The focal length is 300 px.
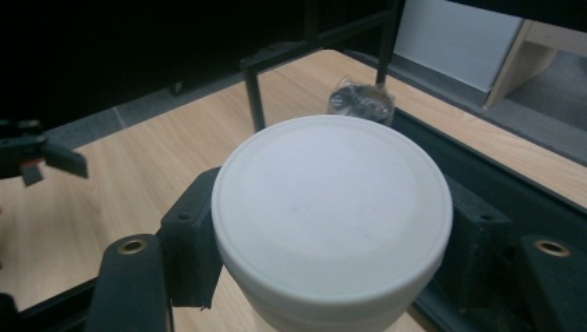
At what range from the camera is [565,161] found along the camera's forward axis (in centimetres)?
36.2

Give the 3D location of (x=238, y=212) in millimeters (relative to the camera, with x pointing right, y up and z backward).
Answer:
(-14, -12, -75)

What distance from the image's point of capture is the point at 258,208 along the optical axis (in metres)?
0.076

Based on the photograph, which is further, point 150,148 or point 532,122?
point 532,122

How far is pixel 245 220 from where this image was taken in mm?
73

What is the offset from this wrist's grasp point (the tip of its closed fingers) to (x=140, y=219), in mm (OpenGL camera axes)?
(-178, -53, -221)

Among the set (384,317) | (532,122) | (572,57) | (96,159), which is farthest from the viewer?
(572,57)

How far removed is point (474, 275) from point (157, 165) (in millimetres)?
392

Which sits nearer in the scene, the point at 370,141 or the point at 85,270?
the point at 370,141

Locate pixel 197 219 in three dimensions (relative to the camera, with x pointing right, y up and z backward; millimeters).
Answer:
(-23, -13, -73)

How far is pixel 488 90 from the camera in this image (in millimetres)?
1587

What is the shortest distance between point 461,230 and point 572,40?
1.604 meters

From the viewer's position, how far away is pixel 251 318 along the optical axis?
0.253m

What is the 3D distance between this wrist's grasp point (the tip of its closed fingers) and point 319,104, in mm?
385

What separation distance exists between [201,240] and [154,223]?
0.290 meters

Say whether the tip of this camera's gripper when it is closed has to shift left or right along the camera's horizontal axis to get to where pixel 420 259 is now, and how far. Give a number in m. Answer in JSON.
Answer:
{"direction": "right", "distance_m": 0.019}

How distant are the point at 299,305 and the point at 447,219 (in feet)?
0.132

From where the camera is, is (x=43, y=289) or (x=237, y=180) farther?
(x=43, y=289)

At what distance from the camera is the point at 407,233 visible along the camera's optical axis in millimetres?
70

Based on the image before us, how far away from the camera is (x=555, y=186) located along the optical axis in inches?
13.22

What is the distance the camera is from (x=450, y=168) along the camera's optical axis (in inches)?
13.43

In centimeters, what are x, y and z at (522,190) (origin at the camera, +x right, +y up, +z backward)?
(24.2, -2.5, -31.6)

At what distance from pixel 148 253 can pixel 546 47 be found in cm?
219.7

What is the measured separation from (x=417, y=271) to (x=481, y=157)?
0.342m

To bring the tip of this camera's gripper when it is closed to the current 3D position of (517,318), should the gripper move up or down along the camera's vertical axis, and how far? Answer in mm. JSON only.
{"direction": "down", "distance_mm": 26}

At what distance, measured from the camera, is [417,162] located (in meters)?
0.084

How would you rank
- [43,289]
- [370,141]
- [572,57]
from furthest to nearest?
[572,57], [43,289], [370,141]
